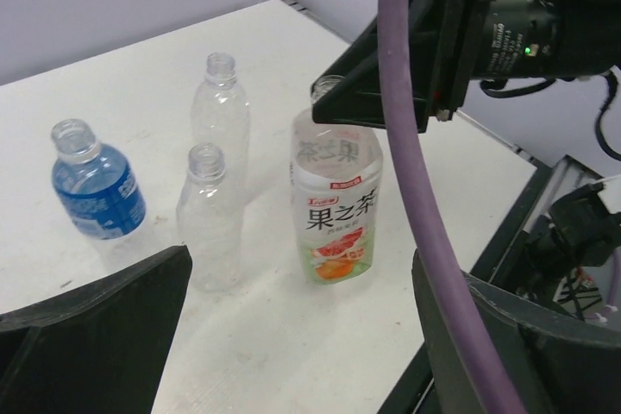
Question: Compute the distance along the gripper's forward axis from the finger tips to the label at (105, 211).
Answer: 11.9 cm

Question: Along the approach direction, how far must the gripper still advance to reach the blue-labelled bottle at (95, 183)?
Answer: 12.4 cm

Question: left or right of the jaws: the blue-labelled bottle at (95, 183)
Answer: left

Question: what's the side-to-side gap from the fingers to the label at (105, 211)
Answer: left 17.5 cm

